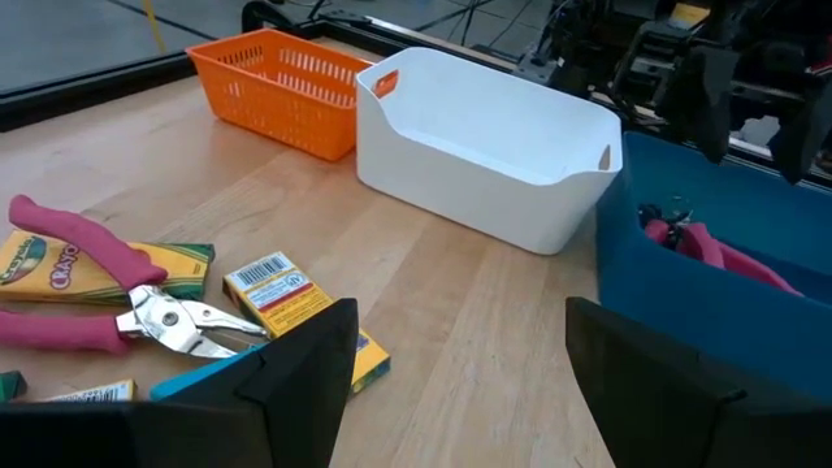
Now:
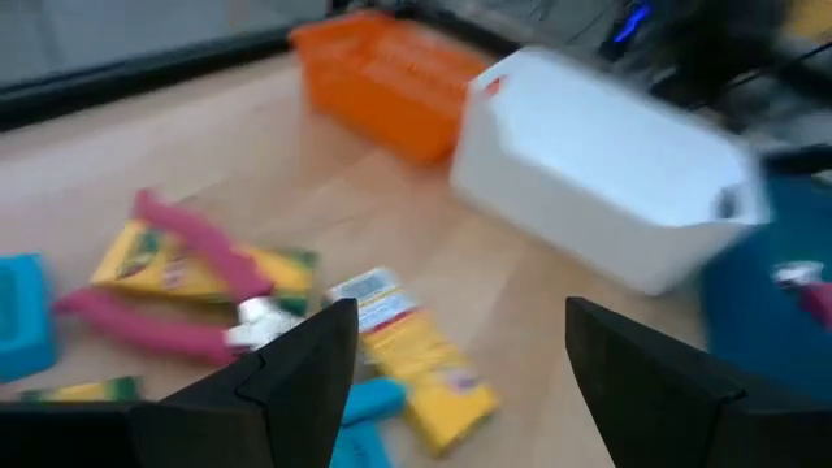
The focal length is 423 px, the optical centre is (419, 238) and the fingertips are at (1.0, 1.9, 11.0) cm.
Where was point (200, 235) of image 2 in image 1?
[81, 235]
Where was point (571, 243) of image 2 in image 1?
[468, 214]
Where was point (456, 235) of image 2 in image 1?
[358, 218]
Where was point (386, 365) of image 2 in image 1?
[279, 335]
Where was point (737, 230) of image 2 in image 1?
[606, 180]
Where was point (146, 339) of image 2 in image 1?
[29, 337]
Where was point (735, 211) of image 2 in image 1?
[609, 163]
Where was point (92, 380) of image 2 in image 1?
out of view
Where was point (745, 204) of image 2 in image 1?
[613, 156]
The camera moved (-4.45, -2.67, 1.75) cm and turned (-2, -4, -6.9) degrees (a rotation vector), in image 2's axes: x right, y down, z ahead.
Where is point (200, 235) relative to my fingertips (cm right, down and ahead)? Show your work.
Same point in image 1: (81, 235)
Lens distortion: small
Without the rotation = (81, 235) rotated by (2, 4, 6.9) degrees = (130, 184)
Disparity in x = 130 − 200 = -70 px
Pixels from centre = 130 − 419 = -289 px
Depth = (focal length × move right − pixels from centre × move ahead) / disparity = (423 × (-4.45) − (-289) × 1.75) / (-70) = (-1882.35 − (-505.75)) / (-70) = -1376.6 / (-70) = 19.7 cm
Right of the camera = (x − centre x) × depth / focal length = (200 − 419) × 19.7 / 423 = -10.2 cm
Down from the camera = (y − centre y) × depth / focal length = (235 − 238) × 19.7 / 423 = -0.1 cm
From the fingertips = (right, down, depth) − fingertips = (-10.2, -0.1, 19.7) − (1.0, 1.9, 11.0) = (-11.2, -2.0, 8.7) cm
Would the fingertips close on that exact spot? no
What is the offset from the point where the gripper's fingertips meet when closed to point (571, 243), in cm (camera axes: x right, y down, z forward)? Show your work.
Same point in image 1: (468, 214)
Lens distortion: small
Without the rotation = (468, 214) rotated by (2, 4, 6.9) degrees = (502, 207)
Disparity in x = 502 − 571 = -69 px
Pixels from centre = 502 − 419 = 83 px
Depth = (focal length × move right − pixels from centre × move ahead) / disparity = (423 × (-4.45) − 83 × 1.75) / (-69) = (-1882.35 − 145.25) / (-69) = -2027.6 / (-69) = 29.4 cm
Right of the camera = (x − centre x) × depth / focal length = (571 − 419) × 29.4 / 423 = 10.6 cm
Down from the camera = (y − centre y) × depth / focal length = (243 − 238) × 29.4 / 423 = 0.3 cm
From the fingertips = (right, down, depth) − fingertips = (10.6, 0.3, 29.4) − (1.0, 1.9, 11.0) = (9.6, -1.6, 18.4) cm
Would the fingertips close on that exact spot? no
